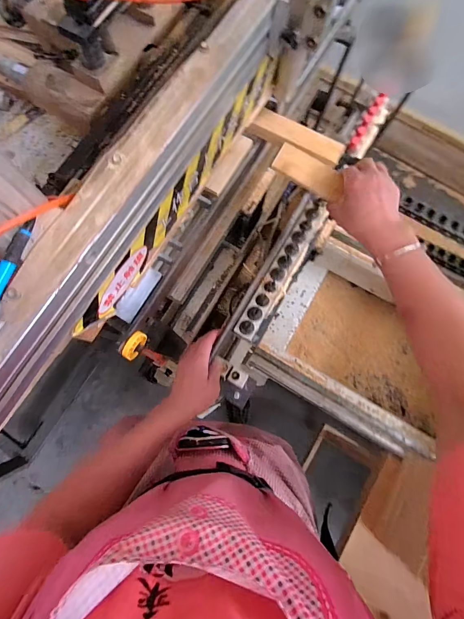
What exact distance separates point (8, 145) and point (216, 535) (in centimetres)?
84.6

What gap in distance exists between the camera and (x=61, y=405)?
1249 mm

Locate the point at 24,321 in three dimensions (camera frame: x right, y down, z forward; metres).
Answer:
(-0.186, 0.009, 0.272)

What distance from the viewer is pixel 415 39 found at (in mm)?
1433

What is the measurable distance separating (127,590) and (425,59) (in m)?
2.06

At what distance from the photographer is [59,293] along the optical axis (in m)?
0.29

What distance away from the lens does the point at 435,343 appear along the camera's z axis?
363 mm

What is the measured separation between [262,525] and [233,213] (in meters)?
0.58

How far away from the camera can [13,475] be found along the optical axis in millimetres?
1182

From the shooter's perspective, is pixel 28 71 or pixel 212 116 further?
pixel 28 71

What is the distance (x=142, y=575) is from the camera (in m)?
0.25

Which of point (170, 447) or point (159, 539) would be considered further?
point (170, 447)

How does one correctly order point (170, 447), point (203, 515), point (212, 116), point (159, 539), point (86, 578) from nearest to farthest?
1. point (86, 578)
2. point (159, 539)
3. point (203, 515)
4. point (212, 116)
5. point (170, 447)

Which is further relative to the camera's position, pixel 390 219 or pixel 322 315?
pixel 322 315

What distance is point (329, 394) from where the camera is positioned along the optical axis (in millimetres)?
1118

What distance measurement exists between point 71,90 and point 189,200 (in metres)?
0.36

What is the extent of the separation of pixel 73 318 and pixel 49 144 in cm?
57.6

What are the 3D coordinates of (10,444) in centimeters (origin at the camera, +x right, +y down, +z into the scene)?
(-83.5, 50.0, 118.3)

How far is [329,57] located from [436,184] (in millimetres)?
1075

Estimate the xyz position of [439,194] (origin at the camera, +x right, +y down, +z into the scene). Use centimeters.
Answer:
(97.1, -55.4, 155.1)

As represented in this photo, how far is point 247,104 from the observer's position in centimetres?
46.0

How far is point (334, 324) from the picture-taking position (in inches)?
56.98

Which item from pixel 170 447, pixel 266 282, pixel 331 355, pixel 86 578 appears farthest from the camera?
pixel 331 355
